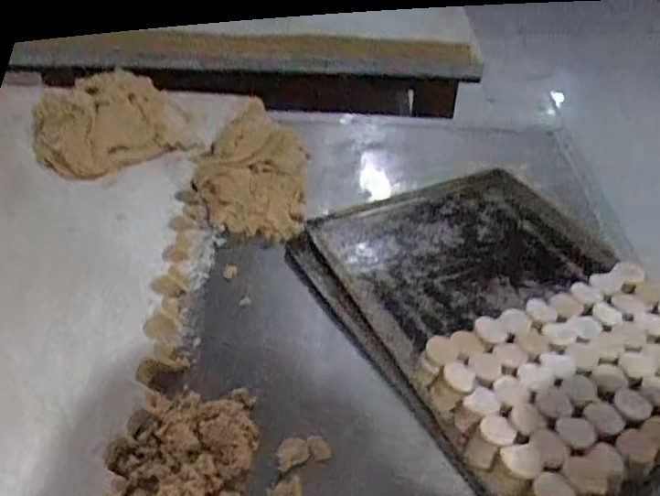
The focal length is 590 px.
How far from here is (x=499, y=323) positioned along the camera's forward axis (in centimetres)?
61.6

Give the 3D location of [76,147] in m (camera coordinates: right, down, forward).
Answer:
(-0.344, -0.136, 0.796)

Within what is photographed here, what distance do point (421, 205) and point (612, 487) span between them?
16.71 inches

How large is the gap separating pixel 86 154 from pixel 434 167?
2.010 feet

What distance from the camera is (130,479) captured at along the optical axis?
51.2 cm

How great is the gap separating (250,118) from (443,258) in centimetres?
40.7

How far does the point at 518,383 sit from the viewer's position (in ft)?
1.835

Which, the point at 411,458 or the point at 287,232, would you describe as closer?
the point at 411,458

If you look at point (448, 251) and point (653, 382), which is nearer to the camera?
point (653, 382)

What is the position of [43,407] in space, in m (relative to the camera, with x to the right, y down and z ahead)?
(-0.266, 0.148, 0.545)

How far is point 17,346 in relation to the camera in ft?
1.966

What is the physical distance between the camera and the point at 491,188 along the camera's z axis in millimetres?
839

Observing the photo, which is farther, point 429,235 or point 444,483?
point 429,235

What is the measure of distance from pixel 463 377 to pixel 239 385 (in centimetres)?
22.0

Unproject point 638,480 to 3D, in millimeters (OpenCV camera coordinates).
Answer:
(265, 200, 503)

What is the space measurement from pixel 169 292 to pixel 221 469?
0.767ft

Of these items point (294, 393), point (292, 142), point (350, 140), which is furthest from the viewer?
point (350, 140)

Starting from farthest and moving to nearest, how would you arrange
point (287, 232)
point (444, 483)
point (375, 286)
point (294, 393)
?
point (287, 232), point (375, 286), point (294, 393), point (444, 483)

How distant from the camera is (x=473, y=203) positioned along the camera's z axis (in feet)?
2.689

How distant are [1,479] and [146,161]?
0.473 metres

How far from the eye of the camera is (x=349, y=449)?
0.548m

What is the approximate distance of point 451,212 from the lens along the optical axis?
0.810 meters

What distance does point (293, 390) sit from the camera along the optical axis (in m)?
0.585
